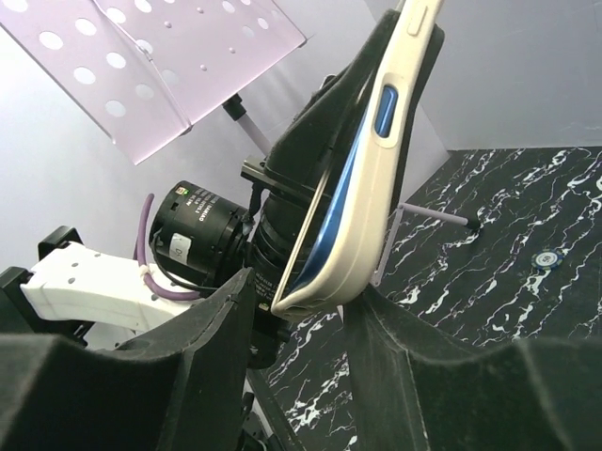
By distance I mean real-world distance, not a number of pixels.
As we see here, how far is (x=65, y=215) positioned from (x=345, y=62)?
2.145 ft

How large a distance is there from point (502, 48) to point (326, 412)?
27.29 inches

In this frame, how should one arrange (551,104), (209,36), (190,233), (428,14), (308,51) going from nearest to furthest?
(428,14), (190,233), (209,36), (551,104), (308,51)

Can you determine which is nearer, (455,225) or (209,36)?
(209,36)

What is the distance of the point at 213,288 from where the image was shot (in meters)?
0.264

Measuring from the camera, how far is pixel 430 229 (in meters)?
0.747

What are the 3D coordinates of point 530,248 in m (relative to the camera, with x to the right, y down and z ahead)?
(0.351, 0.029, 0.559)

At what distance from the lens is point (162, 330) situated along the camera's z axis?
85mm

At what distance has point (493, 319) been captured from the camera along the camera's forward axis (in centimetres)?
50.6

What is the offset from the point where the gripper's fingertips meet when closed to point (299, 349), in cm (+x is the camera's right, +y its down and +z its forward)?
(-0.2, 21.1, 56.1)

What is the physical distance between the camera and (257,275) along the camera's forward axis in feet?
0.823

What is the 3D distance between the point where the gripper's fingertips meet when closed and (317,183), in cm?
5.0

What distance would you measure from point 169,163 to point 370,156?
68.8 cm

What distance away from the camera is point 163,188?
28.37 inches

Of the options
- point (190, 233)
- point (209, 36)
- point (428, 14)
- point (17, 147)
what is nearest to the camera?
point (428, 14)

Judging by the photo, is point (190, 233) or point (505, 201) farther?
point (505, 201)

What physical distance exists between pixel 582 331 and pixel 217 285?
0.426 m

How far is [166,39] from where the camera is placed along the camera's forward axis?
1.487 feet

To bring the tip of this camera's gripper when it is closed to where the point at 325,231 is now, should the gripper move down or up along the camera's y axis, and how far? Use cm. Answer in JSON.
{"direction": "up", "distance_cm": 1.9}

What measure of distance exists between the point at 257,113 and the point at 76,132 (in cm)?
33.7

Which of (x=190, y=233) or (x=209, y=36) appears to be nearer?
(x=190, y=233)

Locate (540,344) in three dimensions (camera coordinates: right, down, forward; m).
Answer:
(0.023, 0.011, 0.035)

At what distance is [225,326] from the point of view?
91 millimetres

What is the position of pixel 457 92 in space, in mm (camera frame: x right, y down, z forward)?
(344, -302, 808)

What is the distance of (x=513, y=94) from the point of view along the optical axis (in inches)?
27.75

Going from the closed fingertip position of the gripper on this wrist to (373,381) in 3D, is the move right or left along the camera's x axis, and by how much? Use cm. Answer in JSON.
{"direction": "right", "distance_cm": 1.8}

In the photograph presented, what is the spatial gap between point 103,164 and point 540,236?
0.752 meters
